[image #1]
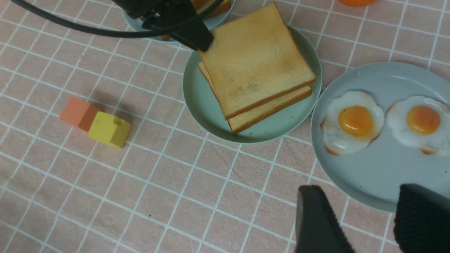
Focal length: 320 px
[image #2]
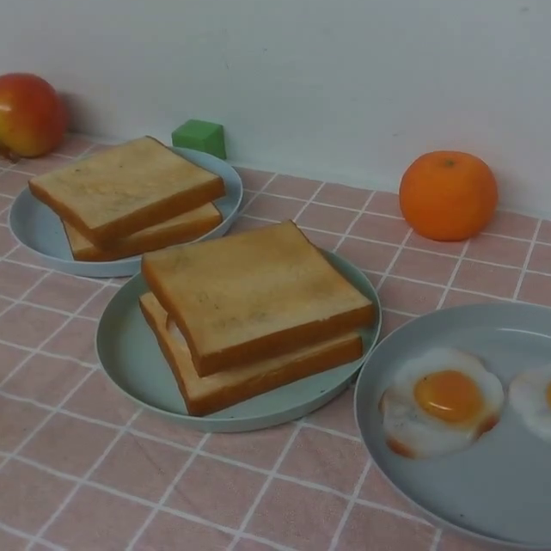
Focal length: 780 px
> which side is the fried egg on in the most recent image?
right
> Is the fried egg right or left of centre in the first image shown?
right
